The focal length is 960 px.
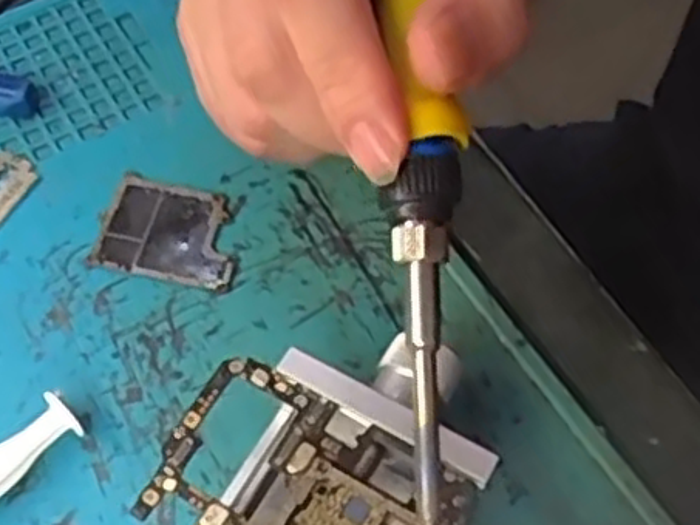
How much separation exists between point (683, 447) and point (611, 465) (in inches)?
0.82

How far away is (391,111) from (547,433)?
0.338ft

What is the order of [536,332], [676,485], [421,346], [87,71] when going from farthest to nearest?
[87,71]
[536,332]
[676,485]
[421,346]

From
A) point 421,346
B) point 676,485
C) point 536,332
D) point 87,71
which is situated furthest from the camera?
point 87,71

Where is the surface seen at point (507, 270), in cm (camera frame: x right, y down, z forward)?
(4.7, 0.3, 28.5)

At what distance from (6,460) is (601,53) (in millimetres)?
1379

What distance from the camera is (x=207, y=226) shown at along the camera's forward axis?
290 mm

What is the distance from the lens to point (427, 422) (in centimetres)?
21.2

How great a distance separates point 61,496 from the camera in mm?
247

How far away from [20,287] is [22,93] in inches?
2.72

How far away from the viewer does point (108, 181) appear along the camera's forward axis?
29.9 cm

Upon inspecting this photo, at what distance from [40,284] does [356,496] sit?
0.121 meters

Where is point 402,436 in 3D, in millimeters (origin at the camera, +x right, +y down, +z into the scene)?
(12, 40, 223)

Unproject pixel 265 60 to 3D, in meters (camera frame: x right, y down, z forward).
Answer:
(-0.019, -0.045, 0.213)

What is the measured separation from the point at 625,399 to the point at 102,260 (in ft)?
0.509

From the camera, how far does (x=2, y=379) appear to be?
0.264 metres

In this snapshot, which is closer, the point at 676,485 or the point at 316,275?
the point at 676,485

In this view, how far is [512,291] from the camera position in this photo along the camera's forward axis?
282 millimetres

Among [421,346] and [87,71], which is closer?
[421,346]

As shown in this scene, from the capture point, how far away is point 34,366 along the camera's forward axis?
0.266 metres

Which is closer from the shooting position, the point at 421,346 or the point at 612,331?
the point at 421,346

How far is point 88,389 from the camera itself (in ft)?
0.862

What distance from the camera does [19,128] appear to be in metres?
0.311
